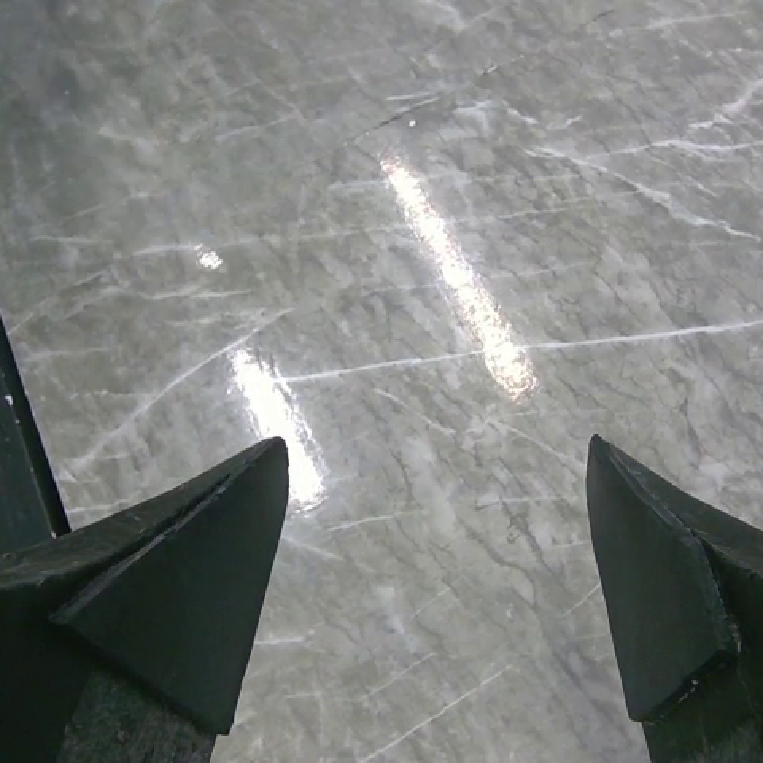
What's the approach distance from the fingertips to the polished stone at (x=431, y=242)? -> about 18.7 centimeters
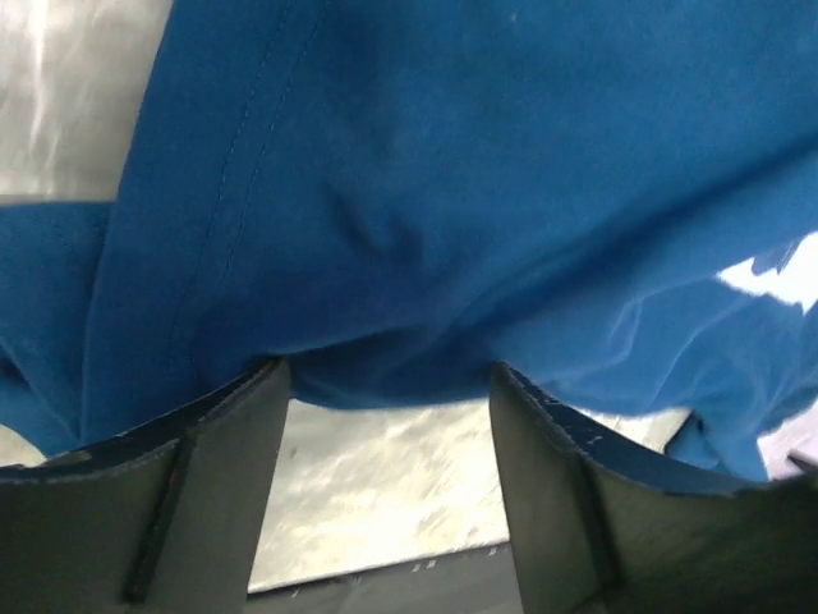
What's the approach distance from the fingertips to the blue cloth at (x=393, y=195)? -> about 2.6 centimeters
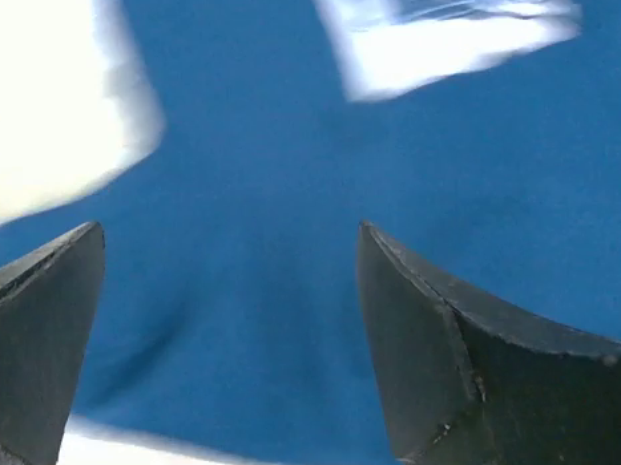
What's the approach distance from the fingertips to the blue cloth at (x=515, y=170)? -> about 9.6 centimeters
